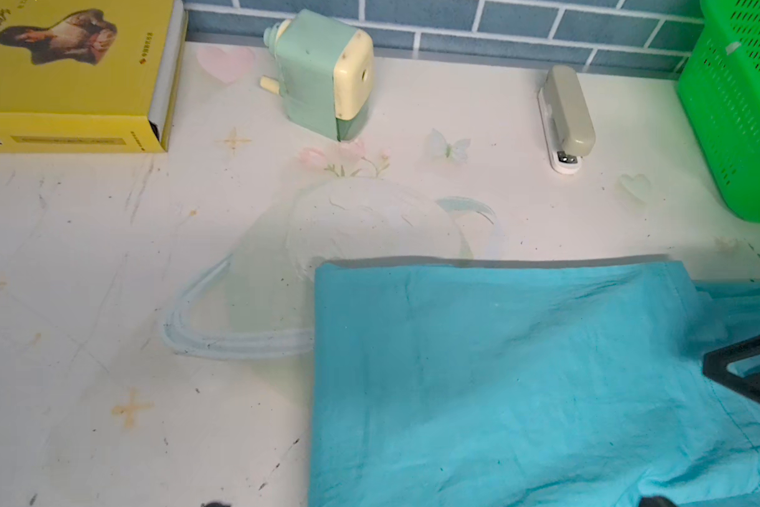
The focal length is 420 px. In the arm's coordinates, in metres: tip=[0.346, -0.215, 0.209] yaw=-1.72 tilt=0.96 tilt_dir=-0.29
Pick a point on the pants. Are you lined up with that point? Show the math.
Pants: pixel (499, 385)
Going straight down, the gripper lands at: (383, 493)
Offset right in the picture ≈ 0.079 m
Offset up in the picture ≈ 0.062 m
Picture right, in the arm's axes = (cos(yaw), sin(yaw)) = (cos(-1.72), sin(-1.72)) = (-0.149, -0.989)
Picture up, in the arm's axes = (-sin(yaw), cos(yaw)) = (0.989, -0.149)
Move = offset right * picture right + offset up * picture up = 0.079 * (-0.149, -0.989) + 0.062 * (0.989, -0.149) = (0.050, -0.087) m
New position = tip + move = (0.346, -0.215) + (0.050, -0.087) = (0.396, -0.302) m
Length of the move = sqrt(0.050^2 + (-0.087)^2) = 0.100 m
Lined up (within 0.02 m)? 0.100 >= 0.02, so no
